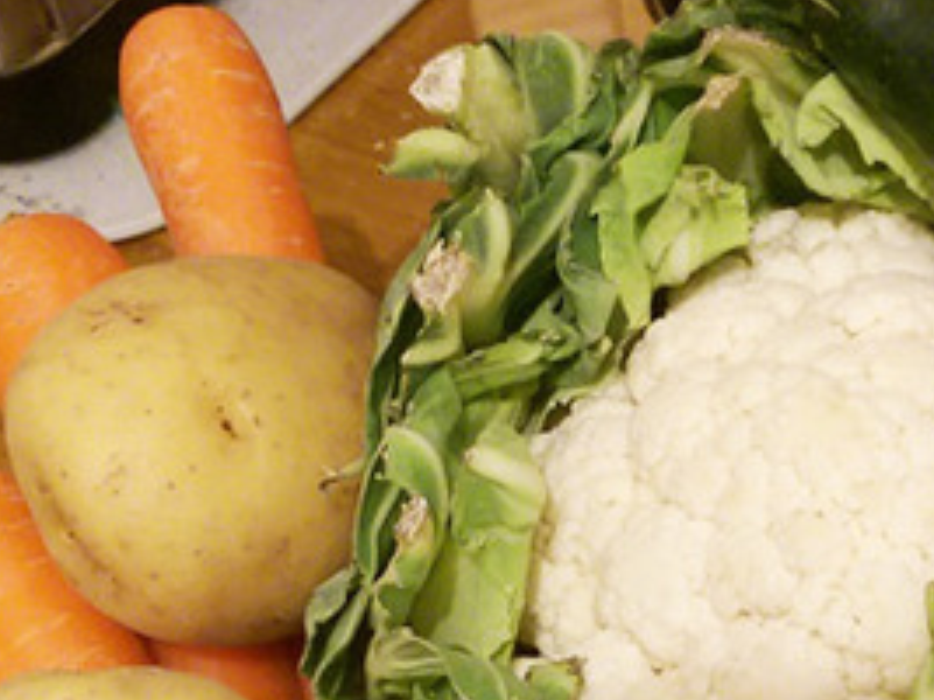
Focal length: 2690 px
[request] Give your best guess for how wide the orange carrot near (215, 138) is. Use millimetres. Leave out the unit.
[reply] 34
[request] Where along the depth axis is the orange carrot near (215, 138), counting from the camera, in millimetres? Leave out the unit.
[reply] 596
